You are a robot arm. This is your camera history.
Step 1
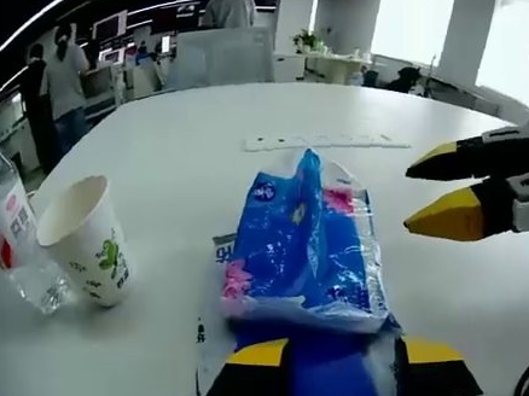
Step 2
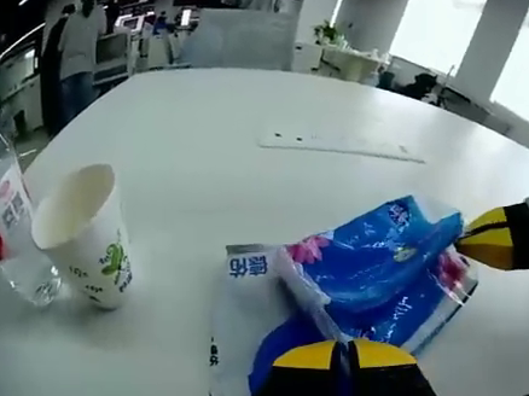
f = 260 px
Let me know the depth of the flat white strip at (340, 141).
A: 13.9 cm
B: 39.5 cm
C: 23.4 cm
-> B
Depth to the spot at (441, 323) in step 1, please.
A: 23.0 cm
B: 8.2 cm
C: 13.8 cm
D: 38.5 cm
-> C
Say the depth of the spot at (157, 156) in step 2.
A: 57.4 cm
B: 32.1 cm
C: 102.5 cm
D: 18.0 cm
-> B
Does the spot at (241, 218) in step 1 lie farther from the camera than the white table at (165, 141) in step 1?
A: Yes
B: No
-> B
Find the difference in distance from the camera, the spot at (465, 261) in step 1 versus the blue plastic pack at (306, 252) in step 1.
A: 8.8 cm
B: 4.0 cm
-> B
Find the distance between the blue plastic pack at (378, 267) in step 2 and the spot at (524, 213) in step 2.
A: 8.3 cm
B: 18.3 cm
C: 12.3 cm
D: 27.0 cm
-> C
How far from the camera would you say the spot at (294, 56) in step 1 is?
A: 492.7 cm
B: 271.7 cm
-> B
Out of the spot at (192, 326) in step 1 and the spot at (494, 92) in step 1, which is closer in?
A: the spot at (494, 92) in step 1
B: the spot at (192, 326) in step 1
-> B
